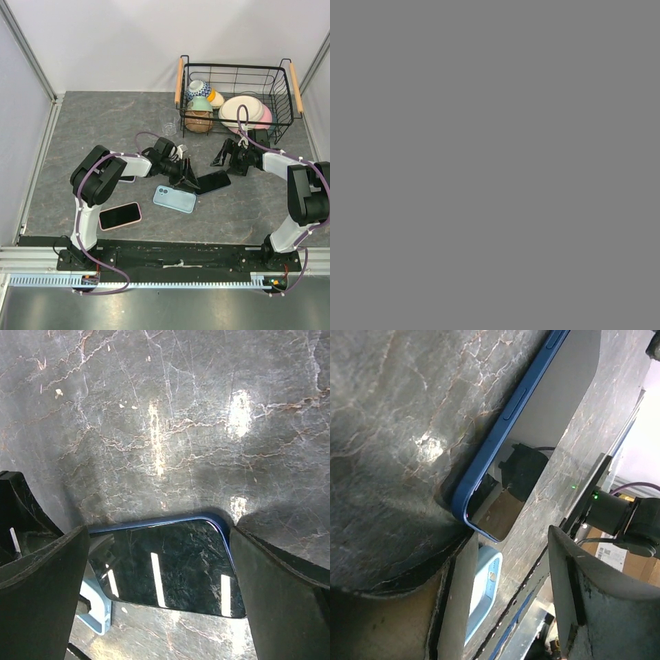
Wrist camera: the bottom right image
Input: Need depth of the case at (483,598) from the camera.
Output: 196 millimeters
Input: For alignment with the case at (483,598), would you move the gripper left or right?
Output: left
